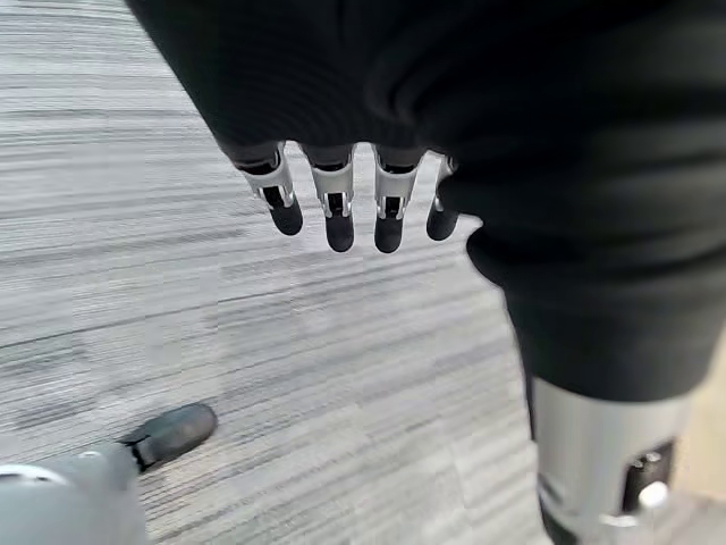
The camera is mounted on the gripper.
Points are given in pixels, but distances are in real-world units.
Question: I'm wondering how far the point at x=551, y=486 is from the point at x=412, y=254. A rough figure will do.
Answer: Around 63 cm, point to point.

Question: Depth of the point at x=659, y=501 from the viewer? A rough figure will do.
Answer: Estimated at 7 cm.

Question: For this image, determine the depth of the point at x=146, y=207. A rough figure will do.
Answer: 55 cm, roughly.

